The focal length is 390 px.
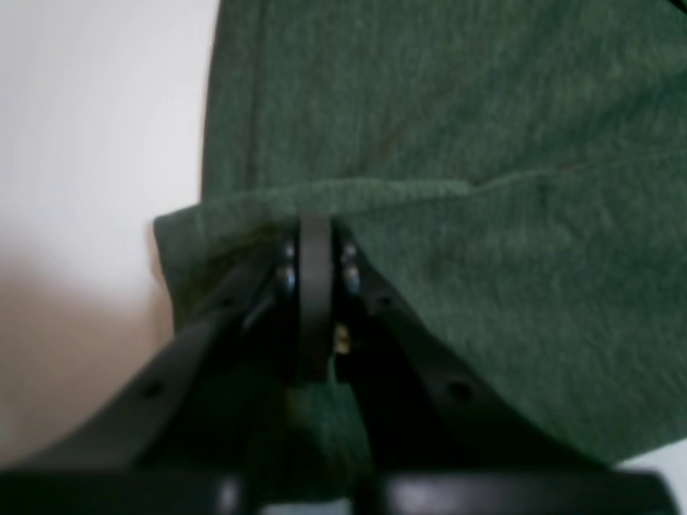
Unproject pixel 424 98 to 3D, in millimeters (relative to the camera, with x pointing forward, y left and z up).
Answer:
(125, -25, 50)

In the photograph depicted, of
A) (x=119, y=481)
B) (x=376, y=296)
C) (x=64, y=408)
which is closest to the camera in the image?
(x=119, y=481)

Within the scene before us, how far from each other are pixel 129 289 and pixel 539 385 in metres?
0.134

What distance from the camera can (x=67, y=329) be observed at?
125mm

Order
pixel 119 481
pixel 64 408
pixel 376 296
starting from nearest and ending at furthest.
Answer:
pixel 119 481 < pixel 376 296 < pixel 64 408

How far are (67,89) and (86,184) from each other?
3.5 centimetres

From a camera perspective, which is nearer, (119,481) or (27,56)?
(119,481)

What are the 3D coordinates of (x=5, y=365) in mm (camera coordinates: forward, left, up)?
(125, 119, -38)

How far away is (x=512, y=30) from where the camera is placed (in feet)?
0.407

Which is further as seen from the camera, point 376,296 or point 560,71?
point 560,71

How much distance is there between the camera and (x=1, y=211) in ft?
0.411

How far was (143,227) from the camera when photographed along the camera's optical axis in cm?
12.5

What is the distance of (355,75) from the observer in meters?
0.128

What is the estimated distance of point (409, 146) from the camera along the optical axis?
0.404 feet

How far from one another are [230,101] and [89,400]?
0.364 feet

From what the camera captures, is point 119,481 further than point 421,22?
No

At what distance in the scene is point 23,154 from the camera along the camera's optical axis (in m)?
0.126

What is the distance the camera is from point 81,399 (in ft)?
0.407

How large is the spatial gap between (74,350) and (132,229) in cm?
4.6

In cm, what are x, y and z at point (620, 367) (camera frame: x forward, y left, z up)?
(12.1, -8.1, -3.2)

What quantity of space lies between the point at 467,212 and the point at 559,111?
0.043 meters

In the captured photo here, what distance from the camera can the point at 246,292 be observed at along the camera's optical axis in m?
0.087
